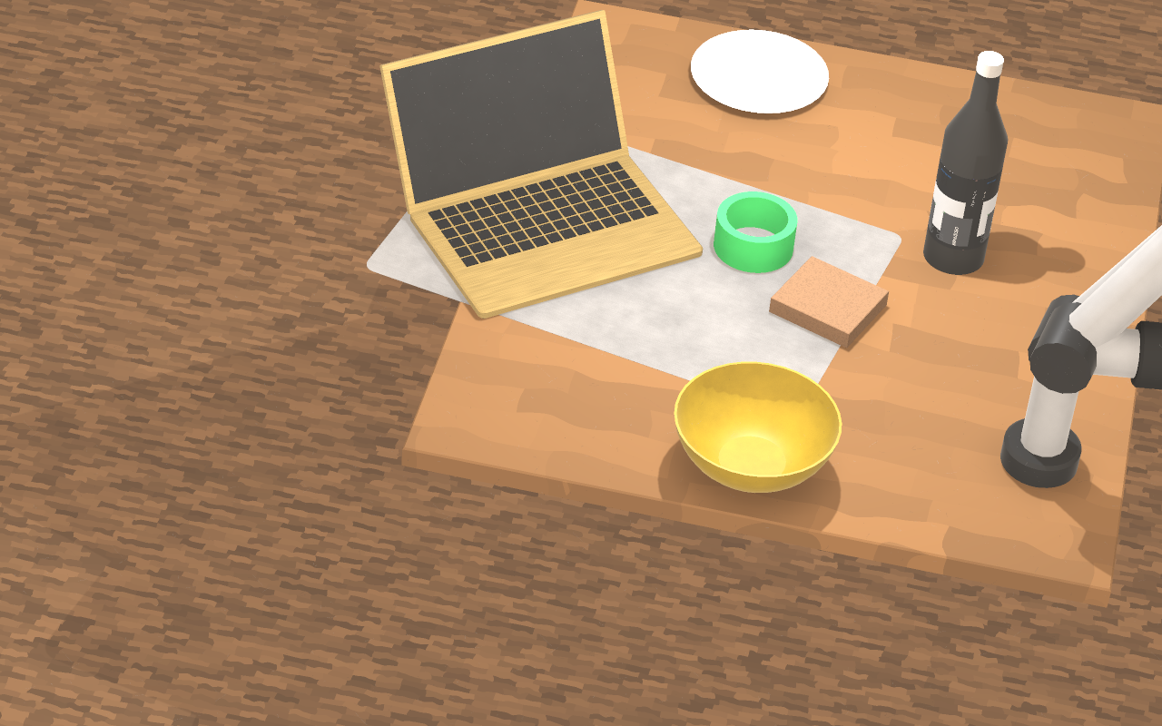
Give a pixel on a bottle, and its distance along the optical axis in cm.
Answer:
(969,177), 363.1 cm

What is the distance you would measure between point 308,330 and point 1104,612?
124.3cm

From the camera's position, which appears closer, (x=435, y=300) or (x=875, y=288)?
(x=875, y=288)

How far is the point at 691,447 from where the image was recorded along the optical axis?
337.6 cm

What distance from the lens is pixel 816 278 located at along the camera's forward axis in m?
3.674

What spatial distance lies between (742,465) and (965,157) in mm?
480

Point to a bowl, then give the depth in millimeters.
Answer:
(757, 426), 3498 millimeters

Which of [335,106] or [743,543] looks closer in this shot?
[743,543]

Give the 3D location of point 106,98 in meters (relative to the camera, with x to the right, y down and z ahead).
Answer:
(-0.769, -0.429, 4.932)

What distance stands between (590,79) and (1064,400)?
779 millimetres

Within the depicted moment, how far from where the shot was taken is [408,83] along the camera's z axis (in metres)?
3.702

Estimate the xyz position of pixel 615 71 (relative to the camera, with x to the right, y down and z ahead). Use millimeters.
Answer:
(43, -366, 3819)

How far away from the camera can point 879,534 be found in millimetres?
3391

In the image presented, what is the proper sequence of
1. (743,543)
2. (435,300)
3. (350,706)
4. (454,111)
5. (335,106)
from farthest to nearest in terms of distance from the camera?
(335,106), (435,300), (743,543), (350,706), (454,111)

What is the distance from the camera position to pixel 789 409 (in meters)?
3.492

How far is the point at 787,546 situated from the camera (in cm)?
427.3

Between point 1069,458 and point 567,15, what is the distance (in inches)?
76.87

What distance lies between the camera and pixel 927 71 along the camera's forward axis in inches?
159.07

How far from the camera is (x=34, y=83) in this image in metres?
4.948
